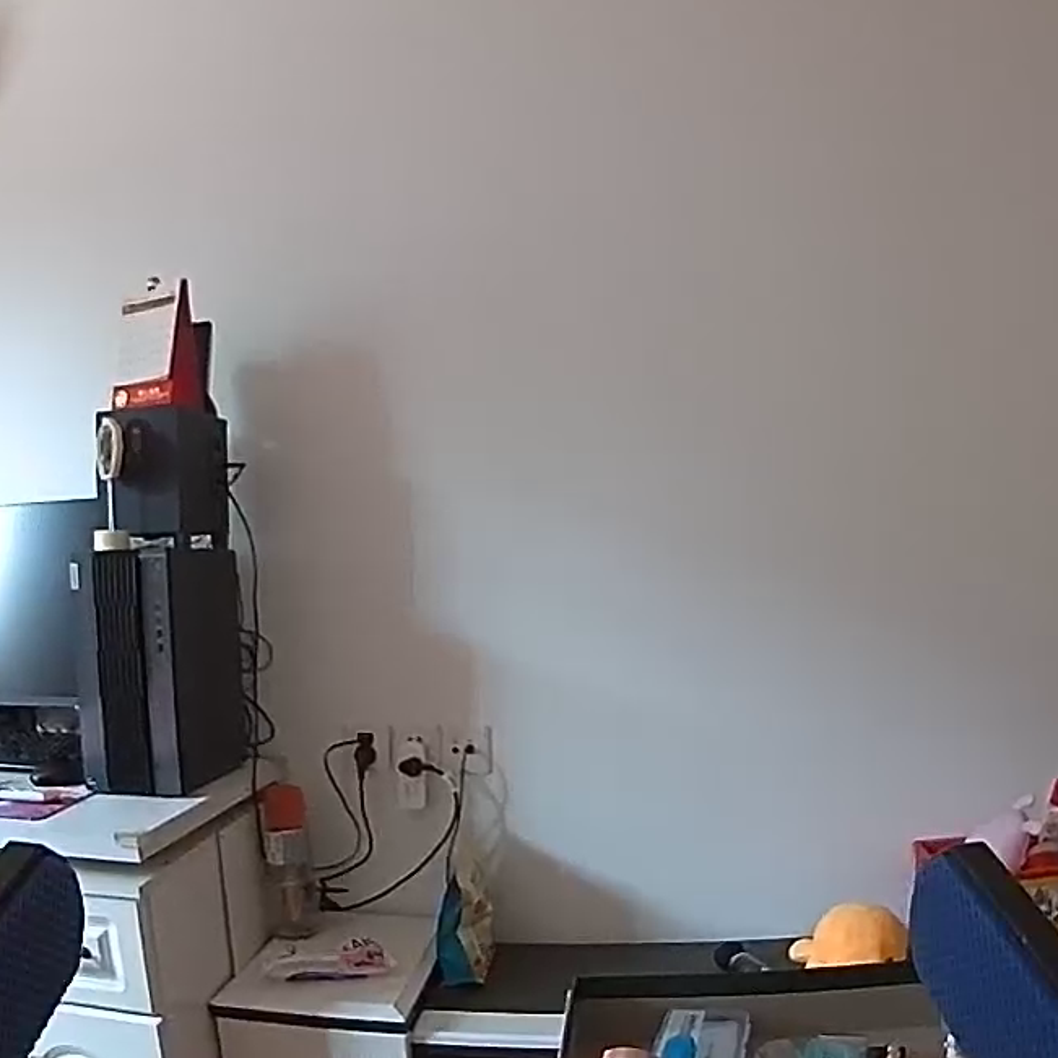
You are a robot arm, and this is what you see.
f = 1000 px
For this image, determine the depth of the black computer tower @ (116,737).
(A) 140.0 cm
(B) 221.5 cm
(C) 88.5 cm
A
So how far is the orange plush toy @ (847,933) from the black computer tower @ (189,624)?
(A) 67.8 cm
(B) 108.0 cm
B
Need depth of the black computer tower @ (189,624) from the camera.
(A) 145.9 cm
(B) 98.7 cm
A
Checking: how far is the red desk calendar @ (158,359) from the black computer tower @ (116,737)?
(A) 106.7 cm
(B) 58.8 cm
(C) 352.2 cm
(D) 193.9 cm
B
